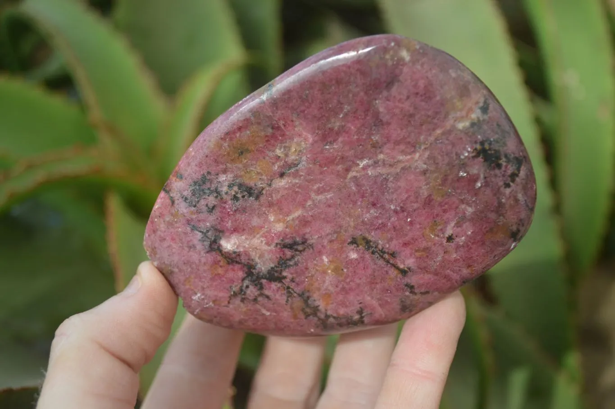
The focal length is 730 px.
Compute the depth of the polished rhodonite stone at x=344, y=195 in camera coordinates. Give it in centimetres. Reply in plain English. I'd say 19.3 centimetres.
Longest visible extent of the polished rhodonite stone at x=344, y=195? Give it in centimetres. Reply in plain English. I'd say 10.0 centimetres.
